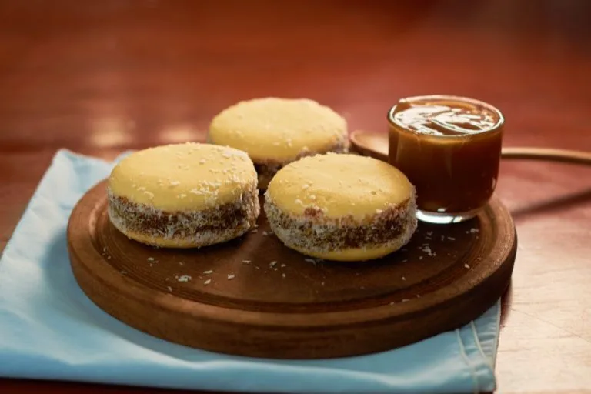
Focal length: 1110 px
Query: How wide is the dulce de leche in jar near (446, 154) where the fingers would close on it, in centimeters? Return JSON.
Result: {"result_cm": 5.2}
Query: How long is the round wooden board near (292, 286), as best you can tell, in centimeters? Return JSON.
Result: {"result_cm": 17.9}
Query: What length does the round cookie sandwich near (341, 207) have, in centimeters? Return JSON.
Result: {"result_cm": 6.5}
